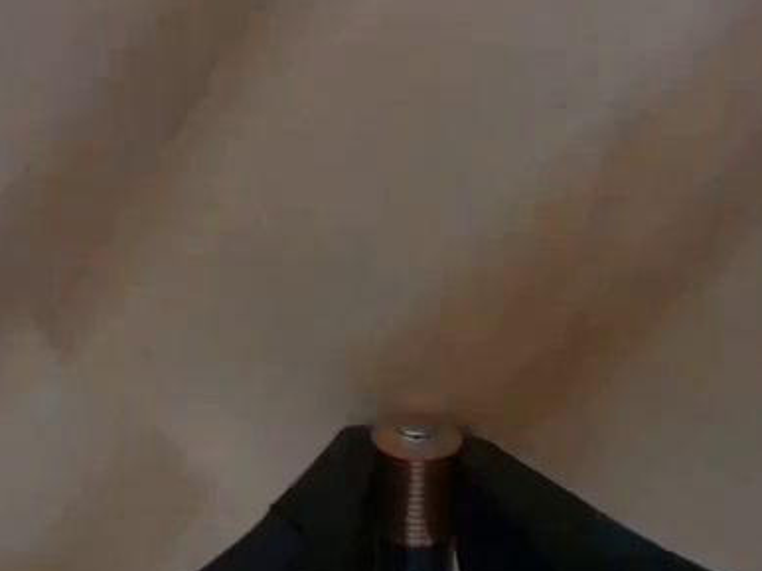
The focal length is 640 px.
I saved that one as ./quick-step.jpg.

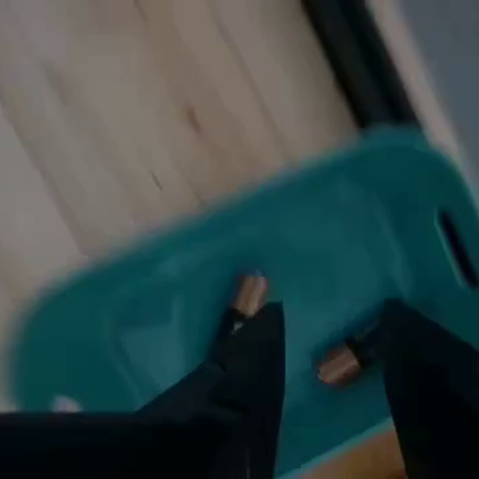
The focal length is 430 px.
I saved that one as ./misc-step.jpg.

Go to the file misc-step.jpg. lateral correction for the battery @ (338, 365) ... right
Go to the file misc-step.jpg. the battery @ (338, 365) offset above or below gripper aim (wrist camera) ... down 2.6 in
